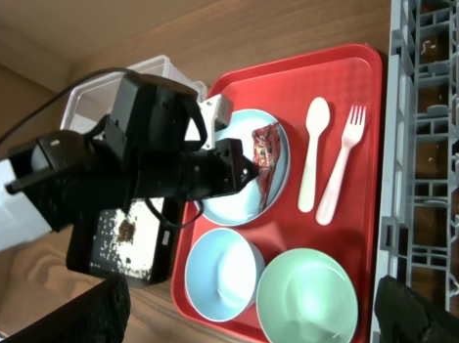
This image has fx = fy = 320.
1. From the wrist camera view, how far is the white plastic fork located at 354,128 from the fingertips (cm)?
I'd put it at 35.1 cm.
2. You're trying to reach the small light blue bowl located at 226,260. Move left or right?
Left, that's it.
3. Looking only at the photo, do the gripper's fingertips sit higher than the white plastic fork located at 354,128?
No.
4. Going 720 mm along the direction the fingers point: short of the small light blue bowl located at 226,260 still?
No.
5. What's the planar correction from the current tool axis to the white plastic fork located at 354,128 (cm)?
To line the gripper up with the white plastic fork located at 354,128 in its own frame, it should move 12.9 cm right and 4.3 cm down.
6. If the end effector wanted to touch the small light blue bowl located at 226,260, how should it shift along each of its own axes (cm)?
You'd move 4.0 cm left, 23.7 cm down and 30.1 cm forward.
